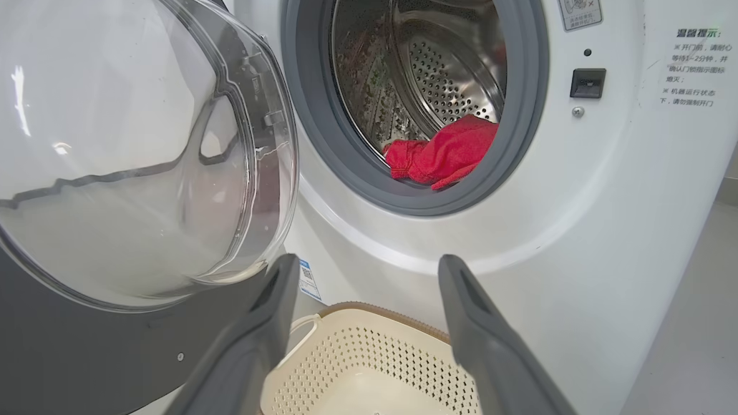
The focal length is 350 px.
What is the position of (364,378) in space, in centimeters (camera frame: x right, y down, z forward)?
(-0.8, 30.9, 60.8)

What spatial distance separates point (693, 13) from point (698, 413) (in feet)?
1.89

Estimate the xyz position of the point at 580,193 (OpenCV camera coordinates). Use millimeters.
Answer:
(186, -12, 315)

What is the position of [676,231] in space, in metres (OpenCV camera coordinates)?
(0.237, 0.018, 0.270)

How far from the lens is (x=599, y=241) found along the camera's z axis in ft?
1.02

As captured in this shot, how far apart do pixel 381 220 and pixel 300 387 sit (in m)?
0.30

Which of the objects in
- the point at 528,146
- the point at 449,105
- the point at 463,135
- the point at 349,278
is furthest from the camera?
the point at 449,105

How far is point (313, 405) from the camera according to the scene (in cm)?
56.4

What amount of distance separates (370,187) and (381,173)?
0.155 ft

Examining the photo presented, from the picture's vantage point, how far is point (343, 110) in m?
0.58

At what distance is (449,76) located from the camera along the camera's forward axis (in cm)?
75.4

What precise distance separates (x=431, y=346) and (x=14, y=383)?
460 millimetres

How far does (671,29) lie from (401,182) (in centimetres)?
34.5

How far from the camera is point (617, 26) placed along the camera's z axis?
0.838ft

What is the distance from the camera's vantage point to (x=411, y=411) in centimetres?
54.2

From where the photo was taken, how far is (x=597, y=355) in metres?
0.37

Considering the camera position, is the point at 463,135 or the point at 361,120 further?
the point at 361,120

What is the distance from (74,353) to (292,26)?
1.375 ft

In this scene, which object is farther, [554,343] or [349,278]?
[349,278]

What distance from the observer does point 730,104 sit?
0.726ft

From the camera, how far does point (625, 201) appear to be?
0.28m

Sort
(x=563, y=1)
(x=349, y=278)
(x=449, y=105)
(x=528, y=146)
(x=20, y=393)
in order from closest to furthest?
(x=20, y=393), (x=563, y=1), (x=528, y=146), (x=349, y=278), (x=449, y=105)

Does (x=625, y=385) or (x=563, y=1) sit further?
(x=625, y=385)
